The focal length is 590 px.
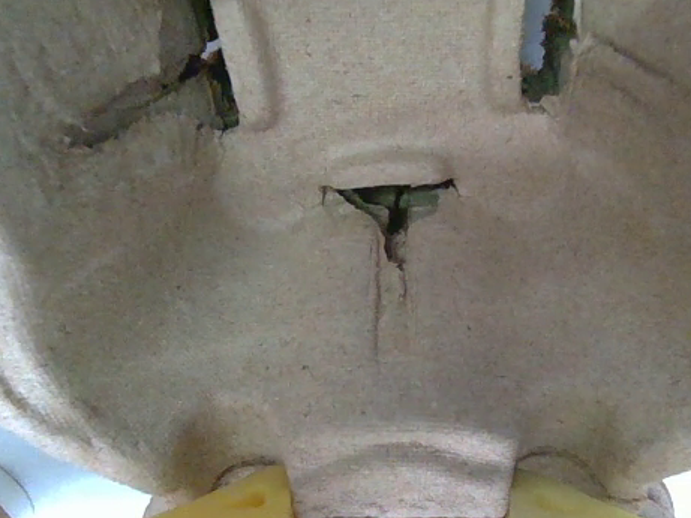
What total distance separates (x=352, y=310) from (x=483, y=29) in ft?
0.144

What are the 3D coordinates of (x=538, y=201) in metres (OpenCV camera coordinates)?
(0.030, -0.009, 0.089)

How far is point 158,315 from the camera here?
8.6cm

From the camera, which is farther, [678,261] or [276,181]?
[276,181]

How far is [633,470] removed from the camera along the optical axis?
7.8 cm

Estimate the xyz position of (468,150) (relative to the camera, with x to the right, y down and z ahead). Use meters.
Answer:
(0.020, -0.017, 0.093)

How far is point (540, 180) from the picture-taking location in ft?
0.294

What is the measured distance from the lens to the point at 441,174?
0.095 m

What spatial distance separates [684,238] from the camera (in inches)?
2.83

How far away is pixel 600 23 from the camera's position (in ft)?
0.256

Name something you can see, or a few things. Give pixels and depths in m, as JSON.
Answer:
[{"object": "top cup carrier", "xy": [399, 157], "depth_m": 0.094}]

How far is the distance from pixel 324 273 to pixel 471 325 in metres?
0.023

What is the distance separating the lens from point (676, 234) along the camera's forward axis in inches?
2.87

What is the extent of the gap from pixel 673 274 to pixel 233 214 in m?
0.066

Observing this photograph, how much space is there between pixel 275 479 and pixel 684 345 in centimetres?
6.0

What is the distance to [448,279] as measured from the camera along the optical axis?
0.088m
